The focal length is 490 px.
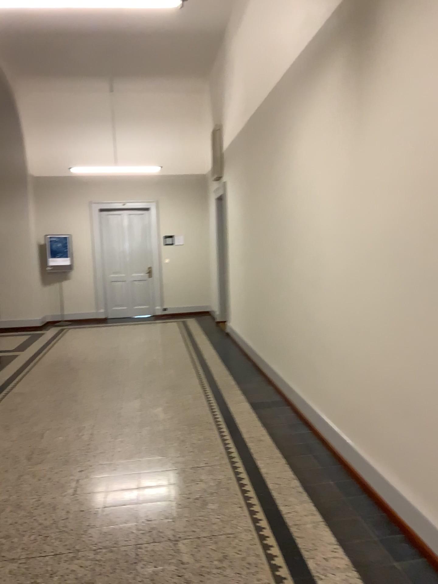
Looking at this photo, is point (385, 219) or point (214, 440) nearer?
point (385, 219)

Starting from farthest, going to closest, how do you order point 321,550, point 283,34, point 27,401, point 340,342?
point 27,401 > point 283,34 > point 340,342 > point 321,550

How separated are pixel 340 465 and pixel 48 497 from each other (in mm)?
1852

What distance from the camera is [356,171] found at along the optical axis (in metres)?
2.95

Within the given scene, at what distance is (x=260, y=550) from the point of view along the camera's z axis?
2.39 meters

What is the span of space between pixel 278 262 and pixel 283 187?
0.75 metres

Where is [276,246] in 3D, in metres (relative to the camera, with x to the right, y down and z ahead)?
(0.60, -0.40, 5.00)

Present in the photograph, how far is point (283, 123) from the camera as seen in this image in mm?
4535

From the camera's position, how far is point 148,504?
2.84 meters

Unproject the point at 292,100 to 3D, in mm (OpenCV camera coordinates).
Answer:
(639, -1599, 4199)

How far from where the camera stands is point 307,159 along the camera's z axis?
152 inches

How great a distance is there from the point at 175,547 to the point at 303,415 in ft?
6.26

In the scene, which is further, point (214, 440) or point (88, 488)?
point (214, 440)

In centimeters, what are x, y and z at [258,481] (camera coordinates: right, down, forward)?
(25, 123, 306)

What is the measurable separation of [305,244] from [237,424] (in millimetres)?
1591

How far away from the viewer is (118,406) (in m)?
4.55

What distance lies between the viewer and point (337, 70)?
3.17 m

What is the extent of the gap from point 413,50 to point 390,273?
1.08m

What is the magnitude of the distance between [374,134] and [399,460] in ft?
5.81

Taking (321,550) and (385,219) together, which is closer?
(321,550)

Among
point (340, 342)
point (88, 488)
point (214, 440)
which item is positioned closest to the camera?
point (88, 488)

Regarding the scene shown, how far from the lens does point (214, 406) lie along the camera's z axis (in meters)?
4.49

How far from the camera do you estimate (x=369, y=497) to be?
278cm
